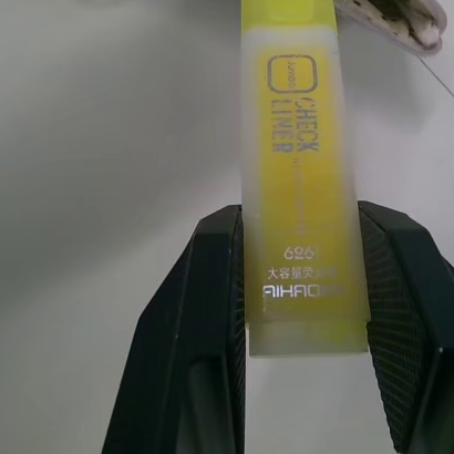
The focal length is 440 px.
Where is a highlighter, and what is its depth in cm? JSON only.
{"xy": [307, 307], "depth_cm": 8.1}
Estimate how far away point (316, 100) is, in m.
0.098
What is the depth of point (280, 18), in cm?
10.8
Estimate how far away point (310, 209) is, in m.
0.087
